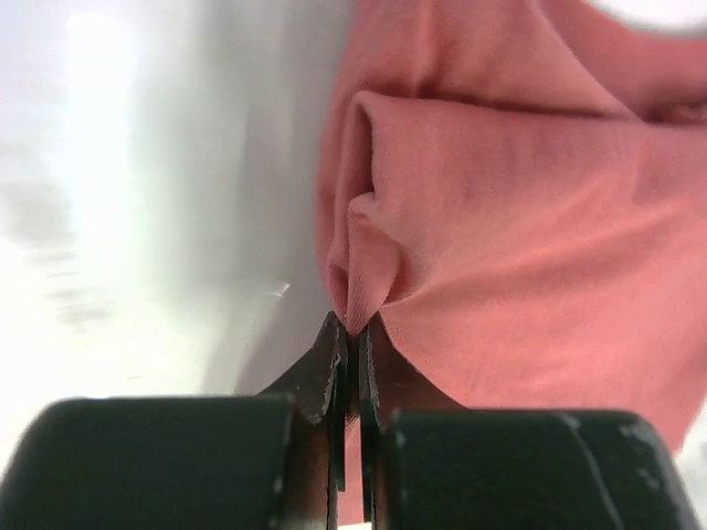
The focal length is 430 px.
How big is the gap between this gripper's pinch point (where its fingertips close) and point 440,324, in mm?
33

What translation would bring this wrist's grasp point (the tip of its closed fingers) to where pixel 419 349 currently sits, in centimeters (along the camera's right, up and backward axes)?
(2.4, -1.2, -1.4)

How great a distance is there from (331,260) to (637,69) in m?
0.123

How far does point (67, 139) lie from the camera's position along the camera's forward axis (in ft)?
0.354

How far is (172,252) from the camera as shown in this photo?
0.132 meters

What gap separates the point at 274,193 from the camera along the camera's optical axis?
0.131 meters

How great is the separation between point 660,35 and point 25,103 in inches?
7.31

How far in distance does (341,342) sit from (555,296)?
103 mm

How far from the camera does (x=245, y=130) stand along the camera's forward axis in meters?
0.119

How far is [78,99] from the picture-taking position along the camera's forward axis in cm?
10.4

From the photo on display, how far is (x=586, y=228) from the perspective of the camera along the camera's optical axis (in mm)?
159

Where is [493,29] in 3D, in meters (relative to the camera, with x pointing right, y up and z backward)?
(0.038, 0.067, -0.122)

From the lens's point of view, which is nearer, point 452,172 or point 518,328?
point 452,172

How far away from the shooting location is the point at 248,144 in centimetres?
12.1

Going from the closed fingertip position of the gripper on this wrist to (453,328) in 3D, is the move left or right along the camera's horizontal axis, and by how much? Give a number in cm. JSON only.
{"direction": "right", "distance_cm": 3.7}

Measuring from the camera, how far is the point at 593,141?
0.143 meters

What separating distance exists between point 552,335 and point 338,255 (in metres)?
0.108

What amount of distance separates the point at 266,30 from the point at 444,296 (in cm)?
10.0

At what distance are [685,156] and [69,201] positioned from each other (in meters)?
0.207

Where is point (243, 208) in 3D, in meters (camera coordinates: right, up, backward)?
(-0.035, 0.018, -0.131)

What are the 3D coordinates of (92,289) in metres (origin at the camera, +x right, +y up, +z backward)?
(-0.082, -0.007, -0.131)

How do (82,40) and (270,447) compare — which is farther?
(82,40)

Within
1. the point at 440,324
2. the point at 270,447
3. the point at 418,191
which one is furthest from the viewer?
the point at 440,324

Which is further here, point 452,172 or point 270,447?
point 452,172

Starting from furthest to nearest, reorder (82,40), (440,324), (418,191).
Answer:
(440,324) > (418,191) > (82,40)

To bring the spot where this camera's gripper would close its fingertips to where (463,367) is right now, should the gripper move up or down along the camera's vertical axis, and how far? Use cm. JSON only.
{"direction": "down", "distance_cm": 2.2}

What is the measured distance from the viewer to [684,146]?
0.159m
